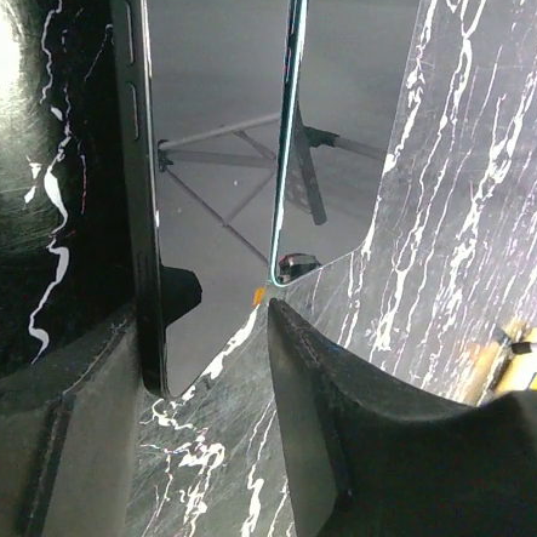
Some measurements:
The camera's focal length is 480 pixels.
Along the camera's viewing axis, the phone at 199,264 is 5.5 inches out.
